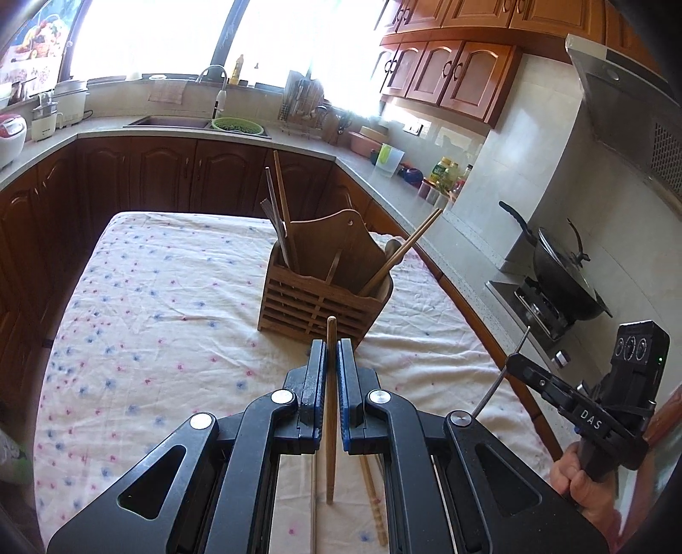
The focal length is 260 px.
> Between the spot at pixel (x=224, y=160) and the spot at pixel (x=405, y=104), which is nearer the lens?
The spot at pixel (x=224, y=160).
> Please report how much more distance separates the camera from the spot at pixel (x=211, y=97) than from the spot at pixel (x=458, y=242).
16.6 in.
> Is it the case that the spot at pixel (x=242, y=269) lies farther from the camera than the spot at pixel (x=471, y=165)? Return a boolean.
False
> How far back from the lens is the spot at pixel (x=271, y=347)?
13.6 in.
